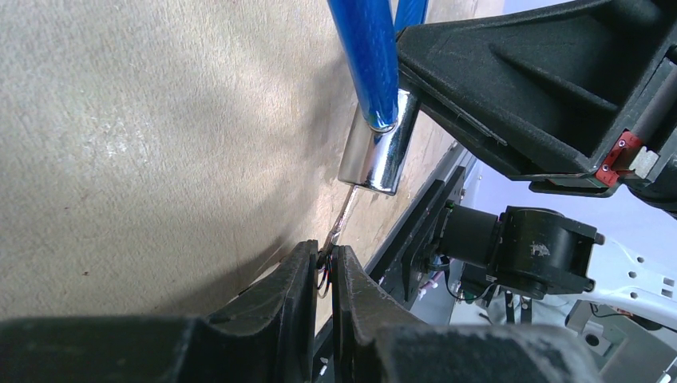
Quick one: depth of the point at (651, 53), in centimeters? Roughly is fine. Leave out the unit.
12
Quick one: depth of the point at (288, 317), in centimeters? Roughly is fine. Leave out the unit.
8
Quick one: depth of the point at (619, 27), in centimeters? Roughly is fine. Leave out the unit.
13
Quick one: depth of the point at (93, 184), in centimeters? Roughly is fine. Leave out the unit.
8
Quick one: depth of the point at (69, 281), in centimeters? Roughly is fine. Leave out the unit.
8
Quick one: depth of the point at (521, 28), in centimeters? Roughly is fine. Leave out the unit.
13
